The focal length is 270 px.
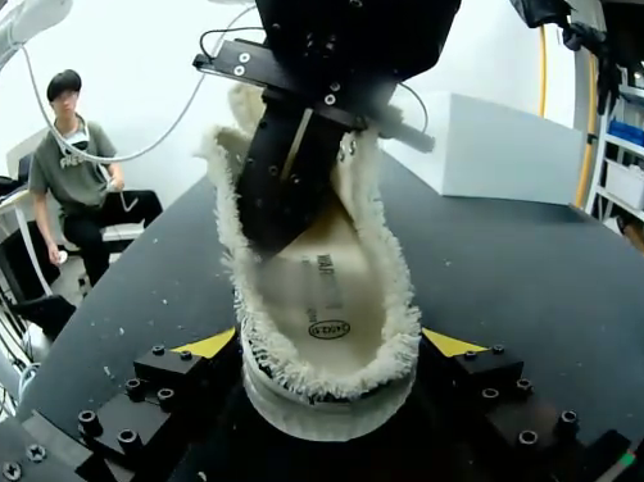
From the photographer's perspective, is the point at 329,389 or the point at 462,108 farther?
the point at 462,108

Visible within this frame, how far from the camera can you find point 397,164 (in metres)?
0.50

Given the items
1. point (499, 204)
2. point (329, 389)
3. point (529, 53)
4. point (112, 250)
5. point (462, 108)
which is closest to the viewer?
point (329, 389)

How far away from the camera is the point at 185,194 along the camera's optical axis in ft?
1.19

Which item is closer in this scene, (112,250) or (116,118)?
(116,118)

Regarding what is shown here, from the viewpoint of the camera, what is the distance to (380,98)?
119mm

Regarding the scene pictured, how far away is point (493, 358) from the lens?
70 mm

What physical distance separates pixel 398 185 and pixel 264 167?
28.8 centimetres

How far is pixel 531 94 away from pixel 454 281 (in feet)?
6.71

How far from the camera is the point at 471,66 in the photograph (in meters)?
1.22

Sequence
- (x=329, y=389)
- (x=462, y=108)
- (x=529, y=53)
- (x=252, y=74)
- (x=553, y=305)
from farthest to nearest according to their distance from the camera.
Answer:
(x=529, y=53) → (x=462, y=108) → (x=553, y=305) → (x=252, y=74) → (x=329, y=389)

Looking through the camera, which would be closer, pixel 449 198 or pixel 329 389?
pixel 329 389

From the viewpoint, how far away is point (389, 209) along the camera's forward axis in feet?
0.97

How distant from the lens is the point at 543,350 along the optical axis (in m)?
0.11

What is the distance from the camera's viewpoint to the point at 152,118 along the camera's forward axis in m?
1.28

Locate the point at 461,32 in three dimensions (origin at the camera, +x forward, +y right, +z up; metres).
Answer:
(1.113, 0.827, 1.264)

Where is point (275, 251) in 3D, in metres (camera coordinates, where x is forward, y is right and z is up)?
(0.146, -0.025, -0.006)

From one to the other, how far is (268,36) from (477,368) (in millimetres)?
147

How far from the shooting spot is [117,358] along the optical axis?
0.11 metres

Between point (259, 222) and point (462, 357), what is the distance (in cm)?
11.3

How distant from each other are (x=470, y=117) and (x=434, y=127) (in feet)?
0.20

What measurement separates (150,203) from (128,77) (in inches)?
34.27

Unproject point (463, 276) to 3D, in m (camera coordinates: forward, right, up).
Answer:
(0.179, 0.104, -0.026)
